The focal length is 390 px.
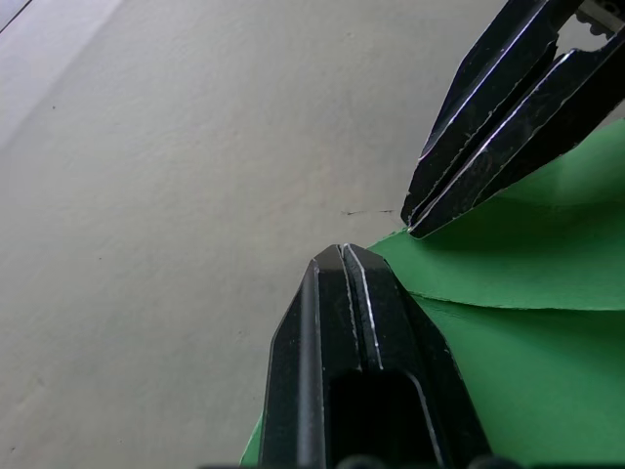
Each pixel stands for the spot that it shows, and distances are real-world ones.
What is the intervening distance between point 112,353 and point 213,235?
4.0 cm

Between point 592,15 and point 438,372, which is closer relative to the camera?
point 438,372

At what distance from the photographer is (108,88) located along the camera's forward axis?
152 mm

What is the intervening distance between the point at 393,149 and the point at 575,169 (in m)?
0.051

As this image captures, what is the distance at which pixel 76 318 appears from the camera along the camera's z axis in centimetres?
10.4

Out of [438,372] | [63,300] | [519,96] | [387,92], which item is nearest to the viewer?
[438,372]

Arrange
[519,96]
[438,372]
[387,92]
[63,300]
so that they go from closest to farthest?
1. [438,372]
2. [519,96]
3. [63,300]
4. [387,92]

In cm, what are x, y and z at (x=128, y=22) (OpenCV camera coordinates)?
(-8.3, -9.5, 17.2)

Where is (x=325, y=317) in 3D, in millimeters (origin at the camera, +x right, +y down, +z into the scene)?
(2, 14, 64)

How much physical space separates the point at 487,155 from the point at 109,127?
12.8cm

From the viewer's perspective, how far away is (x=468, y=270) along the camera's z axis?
9.6cm

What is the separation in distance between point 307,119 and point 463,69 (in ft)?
0.184

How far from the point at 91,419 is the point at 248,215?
0.214ft

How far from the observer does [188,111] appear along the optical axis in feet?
0.461

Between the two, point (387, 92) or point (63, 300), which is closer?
point (63, 300)

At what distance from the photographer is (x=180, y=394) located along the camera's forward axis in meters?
0.091

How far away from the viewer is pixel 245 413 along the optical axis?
0.087 metres

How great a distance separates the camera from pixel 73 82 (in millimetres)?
156

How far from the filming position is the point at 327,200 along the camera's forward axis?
0.117 meters

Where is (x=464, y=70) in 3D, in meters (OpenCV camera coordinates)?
(0.037, -0.040, 0.093)

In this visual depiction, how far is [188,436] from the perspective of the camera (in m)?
0.086

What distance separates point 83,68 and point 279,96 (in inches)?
3.49

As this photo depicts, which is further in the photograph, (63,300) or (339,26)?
(339,26)
